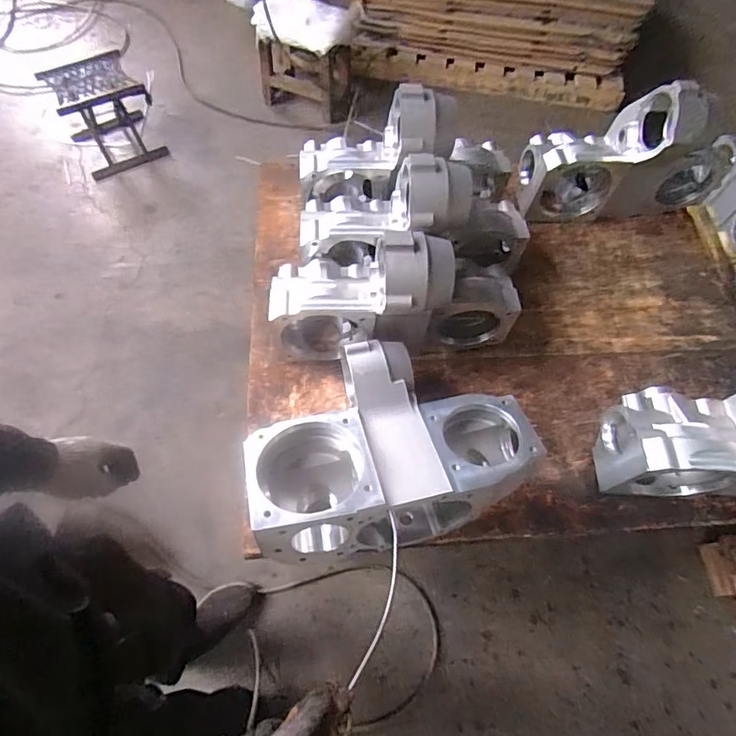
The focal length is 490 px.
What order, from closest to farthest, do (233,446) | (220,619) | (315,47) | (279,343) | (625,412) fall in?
1. (625,412)
2. (279,343)
3. (220,619)
4. (233,446)
5. (315,47)

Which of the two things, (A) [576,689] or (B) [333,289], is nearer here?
(B) [333,289]

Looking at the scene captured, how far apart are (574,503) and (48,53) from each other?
8.920 ft

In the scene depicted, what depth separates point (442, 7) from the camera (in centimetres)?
183.3

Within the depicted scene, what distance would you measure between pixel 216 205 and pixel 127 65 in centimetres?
96.4

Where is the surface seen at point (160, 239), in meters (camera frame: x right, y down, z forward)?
(-0.703, -0.434, 1.655)

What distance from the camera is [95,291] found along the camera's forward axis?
5.063 ft

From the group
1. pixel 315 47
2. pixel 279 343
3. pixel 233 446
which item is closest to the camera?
pixel 279 343

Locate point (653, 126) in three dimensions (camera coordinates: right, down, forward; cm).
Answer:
(58.3, -49.3, 99.8)

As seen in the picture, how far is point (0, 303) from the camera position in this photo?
1503 mm

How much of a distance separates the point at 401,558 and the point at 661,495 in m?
0.632

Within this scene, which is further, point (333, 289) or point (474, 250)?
point (474, 250)

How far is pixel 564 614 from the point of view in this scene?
1.212 meters

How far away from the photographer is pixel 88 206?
5.541ft

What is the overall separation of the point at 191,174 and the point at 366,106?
0.894 meters

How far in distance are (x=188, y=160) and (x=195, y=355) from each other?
0.856 m

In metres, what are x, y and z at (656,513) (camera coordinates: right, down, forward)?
(0.517, 0.261, 0.876)

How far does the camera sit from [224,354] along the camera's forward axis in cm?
145.5

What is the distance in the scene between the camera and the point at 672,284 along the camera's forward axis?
3.605 ft

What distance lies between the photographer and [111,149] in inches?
71.59

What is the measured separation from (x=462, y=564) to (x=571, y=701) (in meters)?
0.372

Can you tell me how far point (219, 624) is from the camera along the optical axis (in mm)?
1123

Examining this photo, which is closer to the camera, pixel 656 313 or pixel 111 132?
pixel 656 313
